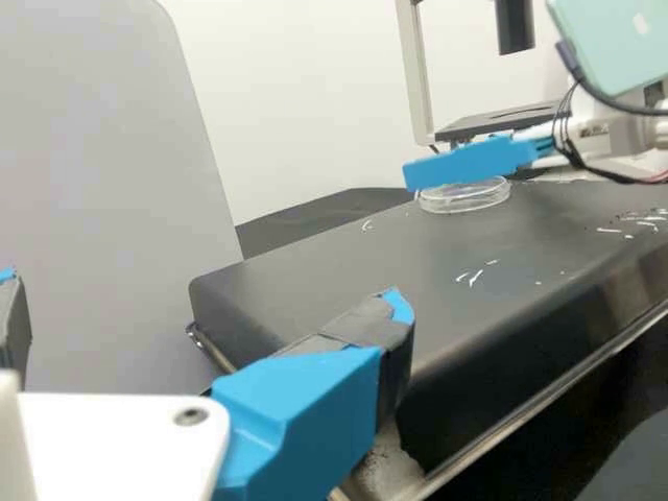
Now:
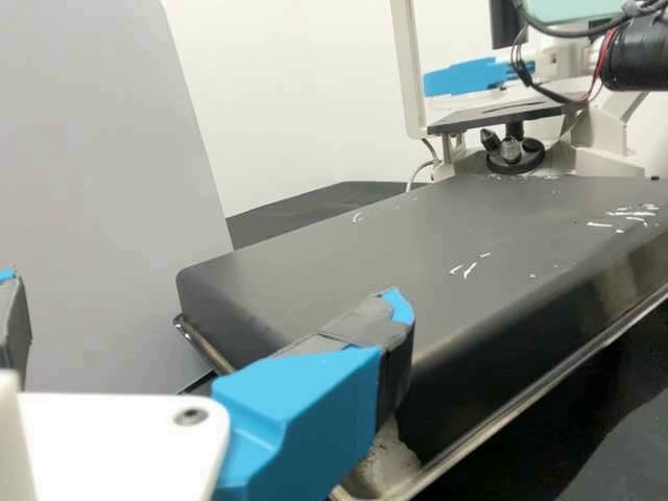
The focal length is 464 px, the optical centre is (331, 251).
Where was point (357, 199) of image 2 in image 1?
[366, 207]
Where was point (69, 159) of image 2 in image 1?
[80, 167]
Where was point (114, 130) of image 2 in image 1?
[124, 139]
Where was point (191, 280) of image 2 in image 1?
[203, 288]
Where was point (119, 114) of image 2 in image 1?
[129, 123]
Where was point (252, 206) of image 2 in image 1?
[260, 213]
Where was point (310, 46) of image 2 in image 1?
[318, 55]
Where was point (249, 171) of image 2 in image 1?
[258, 179]
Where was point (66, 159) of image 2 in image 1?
[76, 167]
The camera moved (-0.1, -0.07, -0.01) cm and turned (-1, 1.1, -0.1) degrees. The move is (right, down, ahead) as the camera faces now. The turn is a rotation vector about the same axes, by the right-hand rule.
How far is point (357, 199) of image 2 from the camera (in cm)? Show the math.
In image 1: (366, 207)
Lens distortion: small
With the camera's turn undone = (366, 207) rotated by (1, -1.1, 0.1) degrees = (357, 199)
Shift in x = 357 - 357 = 0 px, too small to triangulate
Depth by eye: about 77.1 cm
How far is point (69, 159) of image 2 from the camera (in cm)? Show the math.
In image 1: (80, 167)
Lens distortion: small
With the camera's turn undone = (80, 167) rotated by (1, -1.1, 0.1) degrees = (68, 157)
Shift in y = 157 - 159 = -2 px, too small to triangulate
Depth by eye: about 29.4 cm
